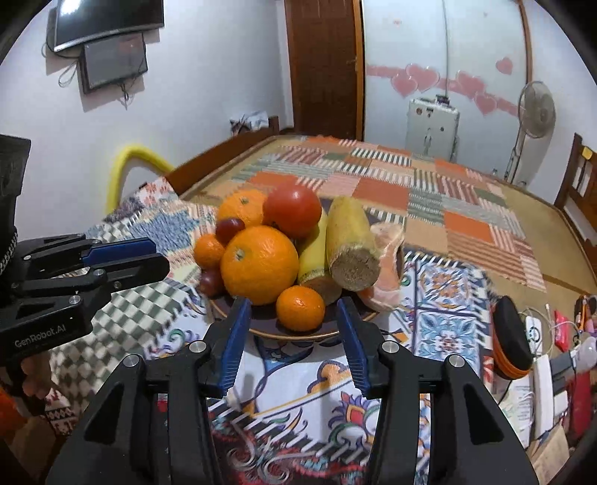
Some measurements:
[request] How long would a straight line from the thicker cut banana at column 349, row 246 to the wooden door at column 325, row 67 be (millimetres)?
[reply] 2719 millimetres
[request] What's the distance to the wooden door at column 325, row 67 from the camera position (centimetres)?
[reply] 196.3 centimetres
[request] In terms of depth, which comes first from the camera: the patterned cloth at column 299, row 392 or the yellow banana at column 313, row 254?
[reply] the patterned cloth
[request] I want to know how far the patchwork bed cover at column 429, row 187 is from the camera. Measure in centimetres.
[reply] 73.6 centimetres
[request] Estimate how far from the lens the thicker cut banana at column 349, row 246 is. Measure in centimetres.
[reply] 14.3 centimetres
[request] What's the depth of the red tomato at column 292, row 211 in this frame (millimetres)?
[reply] 184 millimetres
